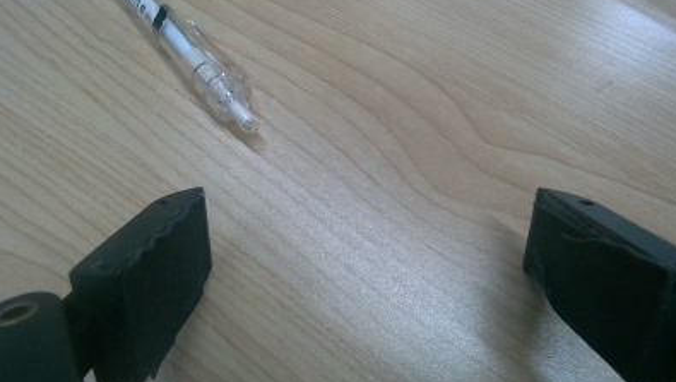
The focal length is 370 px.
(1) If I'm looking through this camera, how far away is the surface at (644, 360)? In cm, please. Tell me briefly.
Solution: The camera is separated from the surface at (644, 360) by 6.2cm.
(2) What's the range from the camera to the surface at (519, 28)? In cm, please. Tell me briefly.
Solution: The depth of the surface at (519, 28) is 14.3cm.
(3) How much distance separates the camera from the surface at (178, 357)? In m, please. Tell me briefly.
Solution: The surface at (178, 357) has a depth from the camera of 0.092m.
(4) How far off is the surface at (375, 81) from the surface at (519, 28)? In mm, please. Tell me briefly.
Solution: The vector from the surface at (519, 28) to the surface at (375, 81) has a length of 63mm.
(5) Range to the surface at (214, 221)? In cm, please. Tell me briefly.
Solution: The surface at (214, 221) lies at roughly 10.8cm from the camera.
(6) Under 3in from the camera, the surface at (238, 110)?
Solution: no
